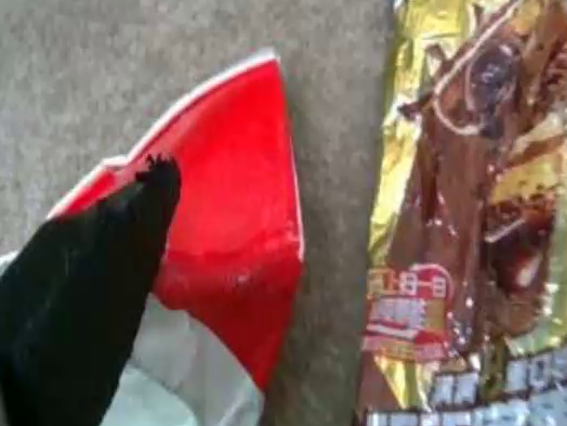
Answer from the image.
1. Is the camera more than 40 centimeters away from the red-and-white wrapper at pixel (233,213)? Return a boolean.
false
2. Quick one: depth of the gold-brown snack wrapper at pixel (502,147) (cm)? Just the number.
14.8
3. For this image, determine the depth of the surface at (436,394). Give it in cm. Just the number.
13.5
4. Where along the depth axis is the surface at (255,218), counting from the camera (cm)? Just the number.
15.5
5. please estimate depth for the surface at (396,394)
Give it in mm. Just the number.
138
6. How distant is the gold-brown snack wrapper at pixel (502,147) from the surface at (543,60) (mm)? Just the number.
26
